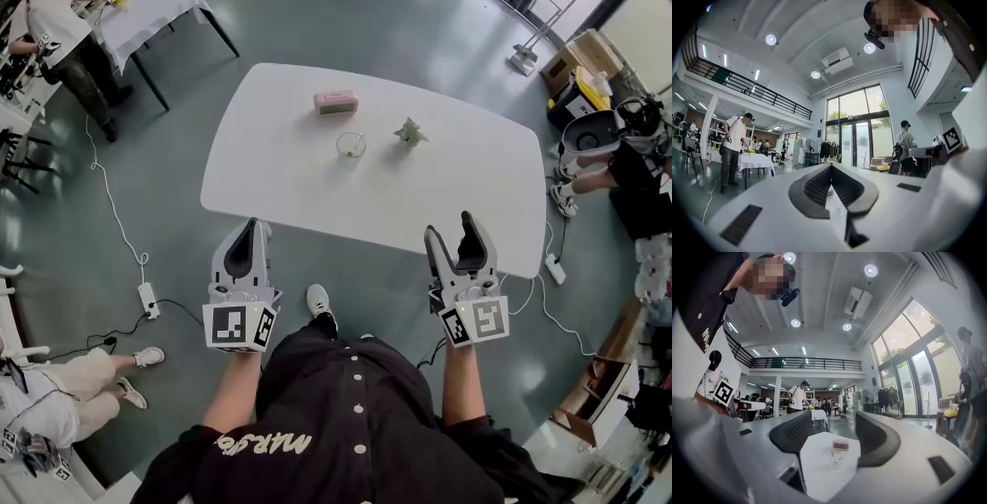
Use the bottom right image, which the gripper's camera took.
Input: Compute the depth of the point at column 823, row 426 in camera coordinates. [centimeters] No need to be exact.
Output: 282cm
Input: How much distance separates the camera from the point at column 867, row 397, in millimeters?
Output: 3161mm
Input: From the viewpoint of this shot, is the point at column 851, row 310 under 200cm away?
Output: Nope
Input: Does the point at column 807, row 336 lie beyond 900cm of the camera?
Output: Nope
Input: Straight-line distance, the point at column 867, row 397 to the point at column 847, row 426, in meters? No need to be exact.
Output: 1.57m
